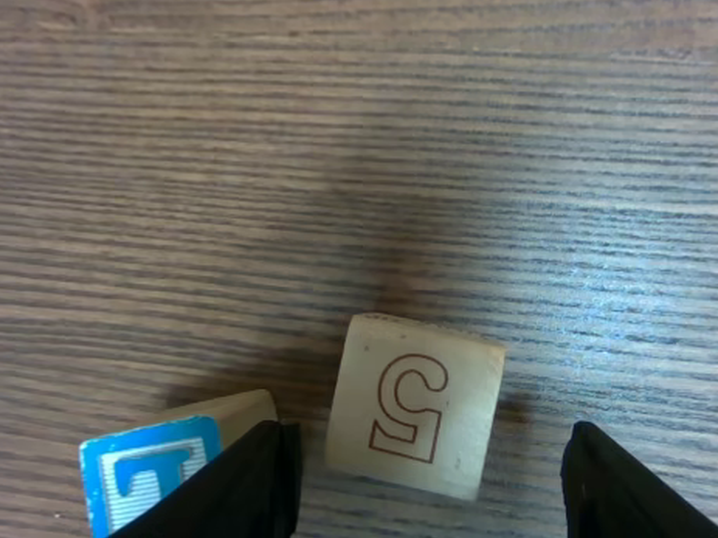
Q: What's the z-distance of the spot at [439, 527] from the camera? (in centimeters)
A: roughly 12.0 cm
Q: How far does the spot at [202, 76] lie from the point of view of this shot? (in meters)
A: roughly 0.142 m
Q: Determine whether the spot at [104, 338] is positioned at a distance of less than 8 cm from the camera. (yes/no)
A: no
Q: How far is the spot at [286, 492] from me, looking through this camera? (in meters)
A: roughly 0.098 m
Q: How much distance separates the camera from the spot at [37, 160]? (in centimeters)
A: roughly 15.0 cm
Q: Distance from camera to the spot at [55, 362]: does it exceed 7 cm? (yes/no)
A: yes
